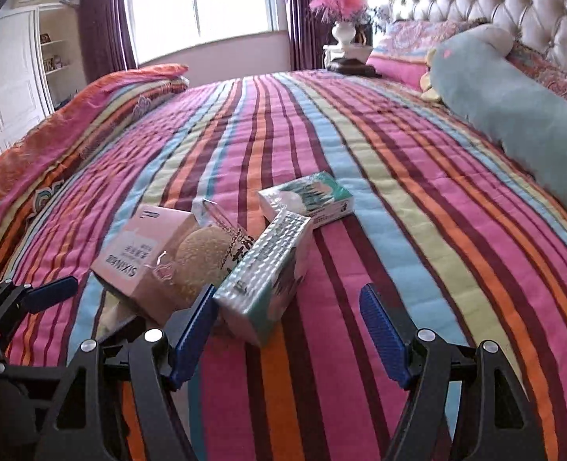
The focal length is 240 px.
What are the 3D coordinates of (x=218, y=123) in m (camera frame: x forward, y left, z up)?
(0.459, 0.136, 0.222)

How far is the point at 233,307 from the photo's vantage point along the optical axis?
0.344 feet

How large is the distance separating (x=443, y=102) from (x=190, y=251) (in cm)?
71.9

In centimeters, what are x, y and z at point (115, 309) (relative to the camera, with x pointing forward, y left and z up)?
(15.8, 14.0, -6.6)

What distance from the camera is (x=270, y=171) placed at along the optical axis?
0.282 metres

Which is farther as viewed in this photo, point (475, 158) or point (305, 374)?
point (475, 158)

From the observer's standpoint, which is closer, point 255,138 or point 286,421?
point 286,421

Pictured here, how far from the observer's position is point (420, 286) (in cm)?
15.1

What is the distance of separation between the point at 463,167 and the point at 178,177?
0.399 meters

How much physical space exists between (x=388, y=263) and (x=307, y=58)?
97.10 inches

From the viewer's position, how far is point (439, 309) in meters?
0.134

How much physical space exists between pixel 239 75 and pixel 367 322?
2.664 meters

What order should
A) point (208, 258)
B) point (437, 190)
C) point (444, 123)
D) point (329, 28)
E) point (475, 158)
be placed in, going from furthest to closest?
point (329, 28) > point (444, 123) > point (475, 158) > point (437, 190) > point (208, 258)

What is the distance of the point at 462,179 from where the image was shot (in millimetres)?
245

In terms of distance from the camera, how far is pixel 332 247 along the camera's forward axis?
0.618 feet

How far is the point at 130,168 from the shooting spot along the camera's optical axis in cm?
35.1

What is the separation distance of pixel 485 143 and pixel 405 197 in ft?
1.033

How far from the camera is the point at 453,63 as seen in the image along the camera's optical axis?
41.6 cm

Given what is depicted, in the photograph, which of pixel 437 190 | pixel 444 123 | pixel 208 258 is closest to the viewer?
pixel 208 258

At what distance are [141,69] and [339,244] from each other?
1.129m

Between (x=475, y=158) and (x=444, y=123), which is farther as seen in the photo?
(x=444, y=123)

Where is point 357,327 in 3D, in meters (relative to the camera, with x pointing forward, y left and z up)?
(0.137, -0.045, -0.060)

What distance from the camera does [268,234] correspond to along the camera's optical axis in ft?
0.447
